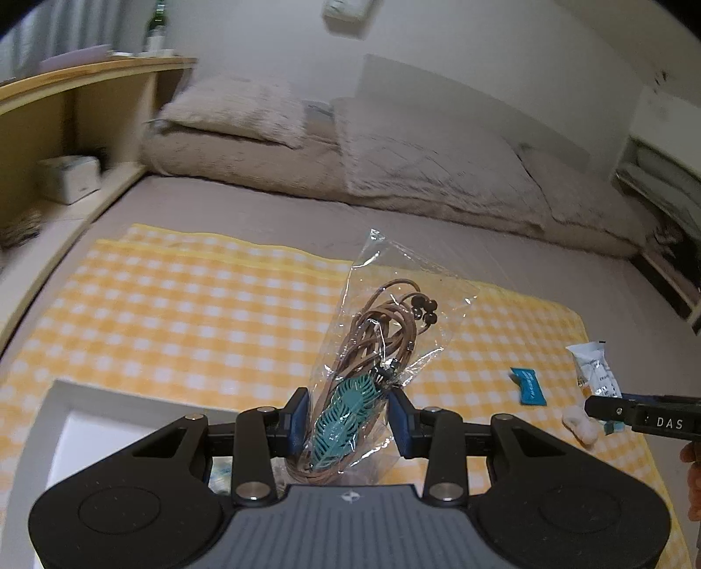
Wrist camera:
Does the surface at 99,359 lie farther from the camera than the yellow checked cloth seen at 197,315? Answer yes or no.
no
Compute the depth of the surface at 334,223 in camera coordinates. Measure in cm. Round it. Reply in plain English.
The estimated depth of the surface at 334,223 from the camera is 70 cm.
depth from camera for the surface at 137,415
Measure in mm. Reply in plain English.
The estimated depth of the surface at 137,415 from the camera is 251 mm.
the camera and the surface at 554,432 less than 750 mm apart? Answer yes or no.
yes
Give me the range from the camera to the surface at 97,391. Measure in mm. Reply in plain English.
In this image, the depth of the surface at 97,391 is roughly 227 mm.
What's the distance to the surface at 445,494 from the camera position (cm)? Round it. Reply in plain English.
The surface at 445,494 has a depth from the camera of 6 cm.
